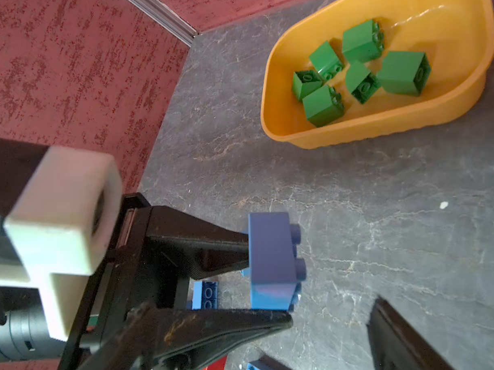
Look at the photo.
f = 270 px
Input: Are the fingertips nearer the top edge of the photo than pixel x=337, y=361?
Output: Yes.
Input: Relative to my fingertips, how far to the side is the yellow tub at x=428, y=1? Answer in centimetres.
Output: Maybe 19.4 centimetres right.
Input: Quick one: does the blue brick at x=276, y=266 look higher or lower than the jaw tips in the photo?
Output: The blue brick at x=276, y=266 is higher in the photo.
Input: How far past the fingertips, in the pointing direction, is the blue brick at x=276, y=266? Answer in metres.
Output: 0.029 metres ahead.
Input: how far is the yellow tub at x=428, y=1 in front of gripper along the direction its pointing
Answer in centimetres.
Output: 28.8 centimetres in the pointing direction.
